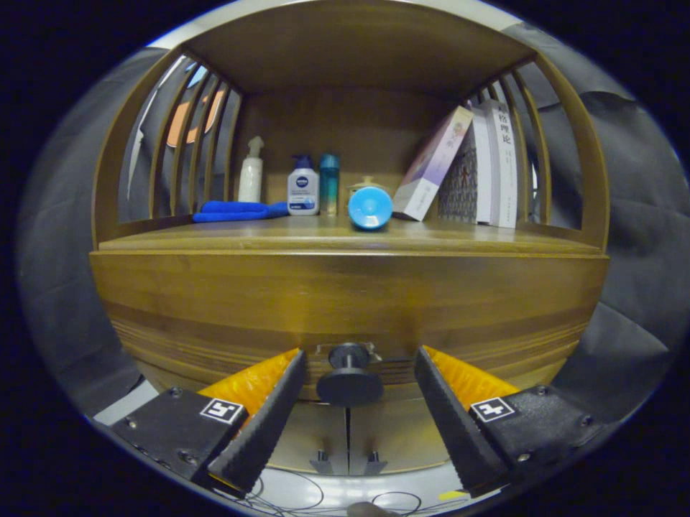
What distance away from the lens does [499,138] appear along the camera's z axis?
26.3cm

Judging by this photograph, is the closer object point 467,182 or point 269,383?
point 269,383

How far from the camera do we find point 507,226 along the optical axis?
29.6cm

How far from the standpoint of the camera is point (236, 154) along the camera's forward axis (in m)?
0.484

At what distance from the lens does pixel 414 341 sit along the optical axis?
5.38 inches

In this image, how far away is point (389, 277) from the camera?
0.123 metres

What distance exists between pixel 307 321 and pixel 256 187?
0.439 meters

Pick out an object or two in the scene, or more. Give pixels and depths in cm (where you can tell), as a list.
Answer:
- blue cloth (238, 211)
- drawer (348, 301): 12.8 cm
- spray bottle (250, 170): 45.5 cm
- countertop (240, 240)
- loose wires (322, 493)
- knob (350, 375)

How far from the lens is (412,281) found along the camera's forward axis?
0.124m

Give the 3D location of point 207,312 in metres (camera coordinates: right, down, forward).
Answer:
(-0.094, 0.041, 0.133)

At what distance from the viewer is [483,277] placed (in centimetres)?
12.2

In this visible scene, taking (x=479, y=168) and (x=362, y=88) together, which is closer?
(x=479, y=168)

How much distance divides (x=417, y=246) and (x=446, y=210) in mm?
376

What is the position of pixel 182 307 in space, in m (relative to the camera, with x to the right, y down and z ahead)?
(-0.119, 0.040, 0.133)

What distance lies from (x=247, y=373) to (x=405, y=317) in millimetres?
98

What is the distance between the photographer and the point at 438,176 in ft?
1.022

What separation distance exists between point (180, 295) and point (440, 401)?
175 millimetres

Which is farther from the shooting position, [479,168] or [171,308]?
[479,168]
